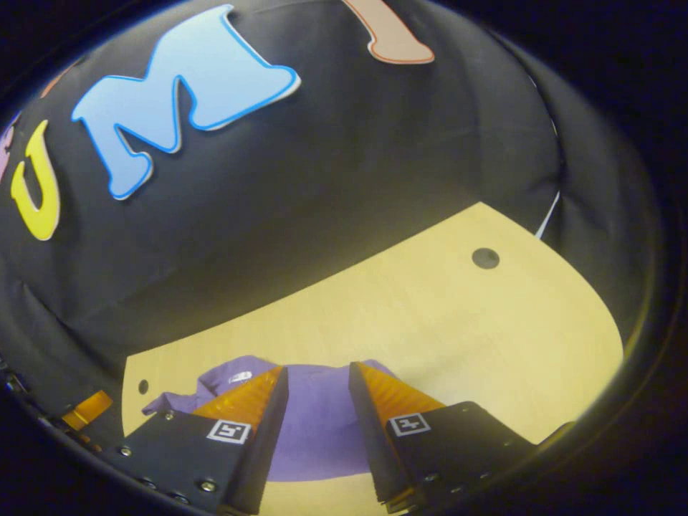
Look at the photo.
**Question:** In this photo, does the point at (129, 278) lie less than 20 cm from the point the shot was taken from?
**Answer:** No.

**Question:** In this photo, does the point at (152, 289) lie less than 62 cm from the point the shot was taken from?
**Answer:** Yes.

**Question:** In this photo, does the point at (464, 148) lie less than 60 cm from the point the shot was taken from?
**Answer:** Yes.

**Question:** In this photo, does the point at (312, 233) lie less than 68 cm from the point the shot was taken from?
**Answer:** Yes.

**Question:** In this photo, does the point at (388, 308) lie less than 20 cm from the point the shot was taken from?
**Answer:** No.

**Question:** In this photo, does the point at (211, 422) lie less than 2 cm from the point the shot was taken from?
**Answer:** No.

